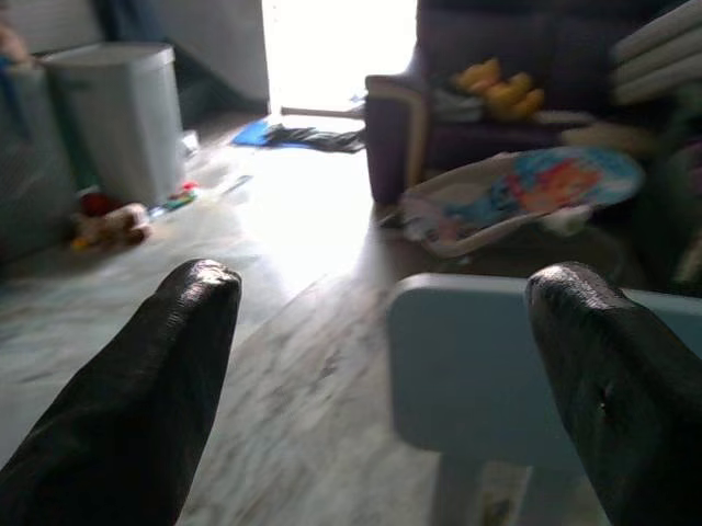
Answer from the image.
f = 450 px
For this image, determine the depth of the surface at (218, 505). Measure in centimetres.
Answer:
88.2
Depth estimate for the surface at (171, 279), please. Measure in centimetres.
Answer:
8.8
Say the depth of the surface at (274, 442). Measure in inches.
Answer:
38.5
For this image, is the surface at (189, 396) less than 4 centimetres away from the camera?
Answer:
no
